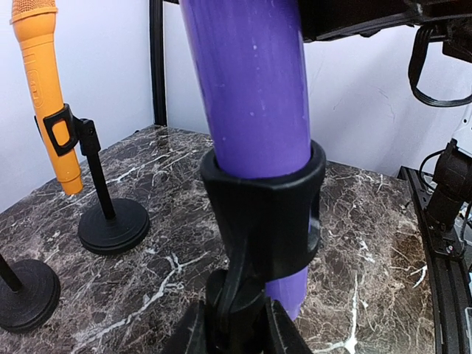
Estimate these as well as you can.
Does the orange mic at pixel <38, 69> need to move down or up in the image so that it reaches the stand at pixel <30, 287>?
down

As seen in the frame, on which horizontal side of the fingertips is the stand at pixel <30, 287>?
left

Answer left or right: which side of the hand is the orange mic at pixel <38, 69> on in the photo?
left

